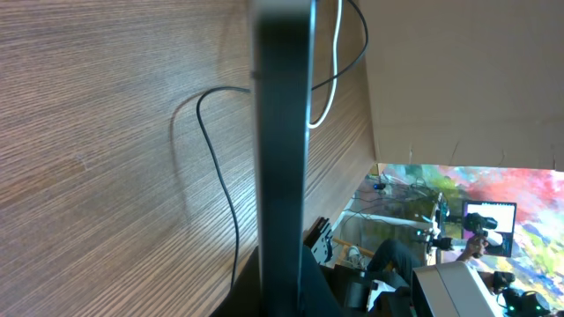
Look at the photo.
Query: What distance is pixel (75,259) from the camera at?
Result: 268 millimeters
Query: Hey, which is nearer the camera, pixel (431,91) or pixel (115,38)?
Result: pixel (115,38)
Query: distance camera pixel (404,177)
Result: 2373 millimeters
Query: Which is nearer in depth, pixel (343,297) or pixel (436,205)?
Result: pixel (343,297)
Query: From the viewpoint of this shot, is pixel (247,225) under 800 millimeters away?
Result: yes
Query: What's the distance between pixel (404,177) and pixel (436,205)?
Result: 366 millimeters
